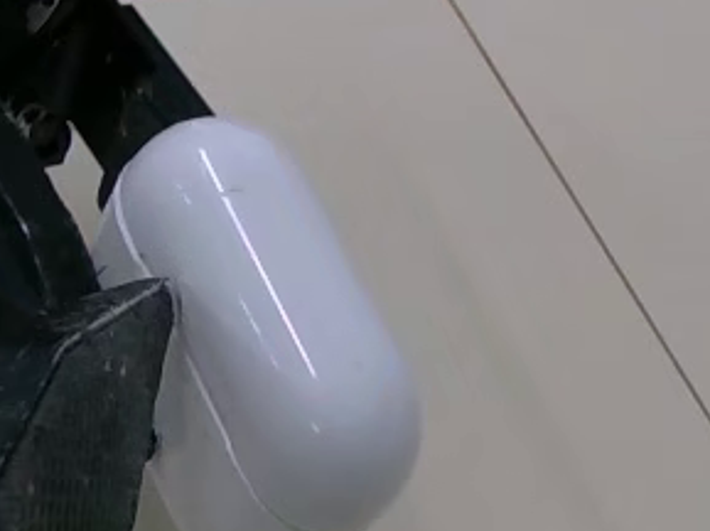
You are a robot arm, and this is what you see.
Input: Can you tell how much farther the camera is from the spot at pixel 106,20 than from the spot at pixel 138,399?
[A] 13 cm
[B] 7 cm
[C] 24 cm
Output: B
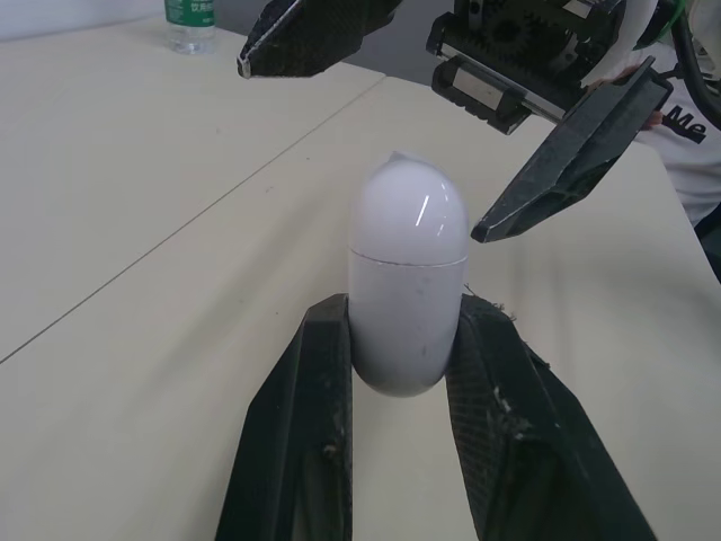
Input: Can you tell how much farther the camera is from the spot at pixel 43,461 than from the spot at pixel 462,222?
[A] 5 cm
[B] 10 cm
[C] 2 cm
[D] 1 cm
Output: B
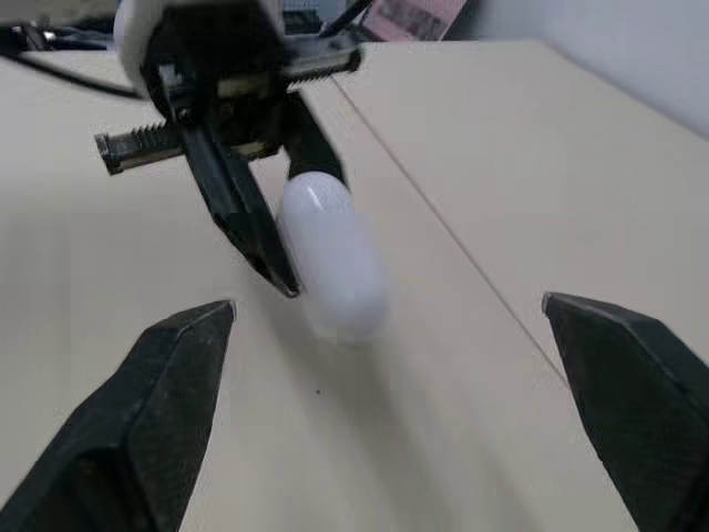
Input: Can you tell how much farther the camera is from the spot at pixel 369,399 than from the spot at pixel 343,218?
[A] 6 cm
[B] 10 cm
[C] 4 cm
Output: B
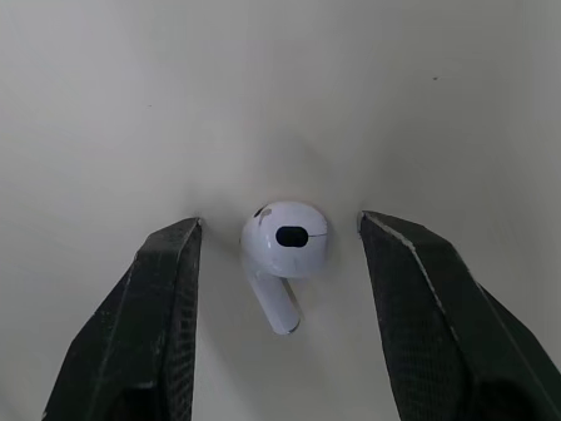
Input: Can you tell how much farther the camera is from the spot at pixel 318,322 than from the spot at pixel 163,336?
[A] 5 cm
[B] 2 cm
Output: A
